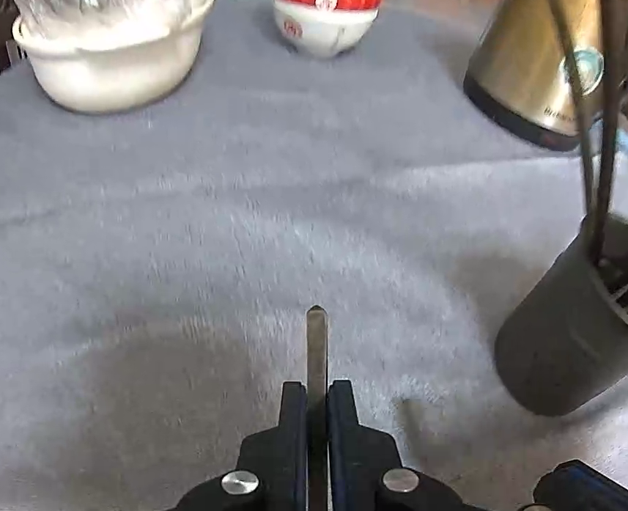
Prompt: How far away from the viewer does the dark perforated holder sit?
Response: 18.1 cm

Prompt: Depth reading at the grey tablecloth @ [164, 253]?
Response: 26.5 cm

Prompt: Where in the image can you see a gold kettle?
Response: [552, 55]

